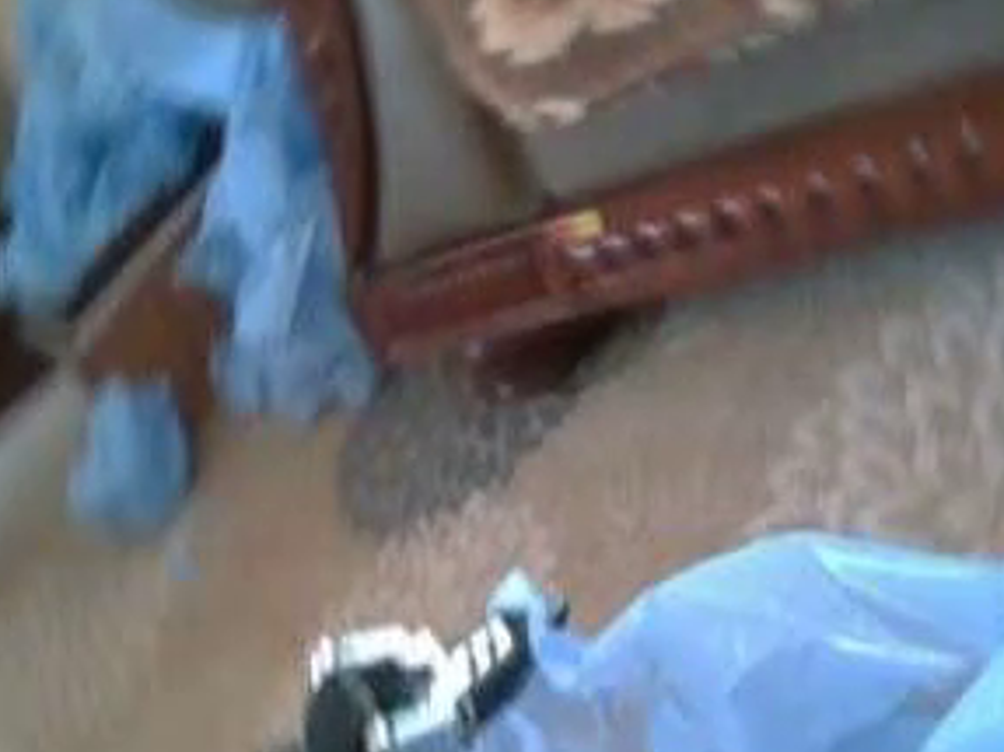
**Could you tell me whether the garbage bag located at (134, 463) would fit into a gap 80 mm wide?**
No.

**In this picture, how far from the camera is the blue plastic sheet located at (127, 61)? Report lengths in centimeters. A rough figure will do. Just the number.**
145

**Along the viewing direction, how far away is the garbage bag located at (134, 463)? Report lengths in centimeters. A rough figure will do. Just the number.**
140

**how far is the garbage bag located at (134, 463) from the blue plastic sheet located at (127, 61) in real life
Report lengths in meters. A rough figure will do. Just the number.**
0.39

